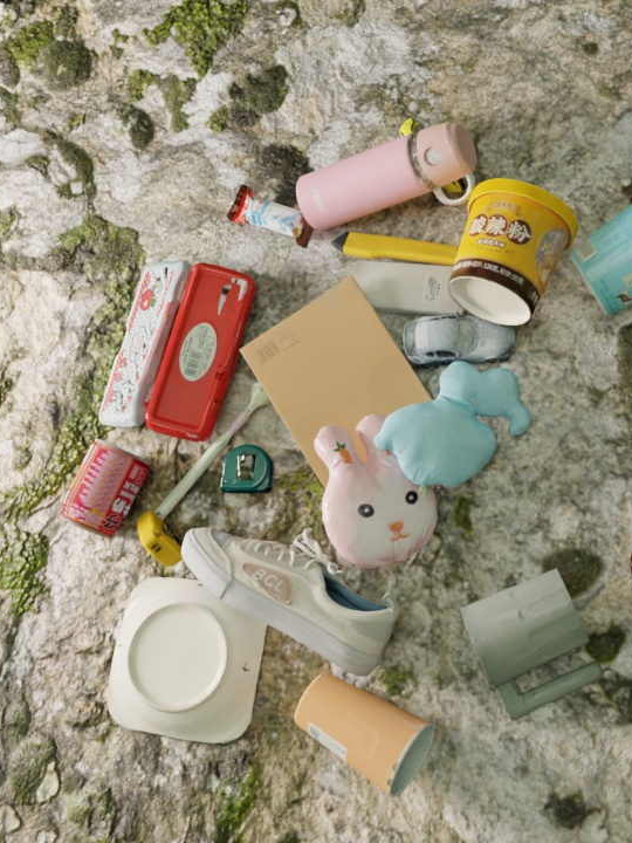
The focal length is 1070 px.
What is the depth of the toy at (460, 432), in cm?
111.0
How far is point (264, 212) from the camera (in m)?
1.22
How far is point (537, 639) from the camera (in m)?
1.00
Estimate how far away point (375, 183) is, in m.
1.14
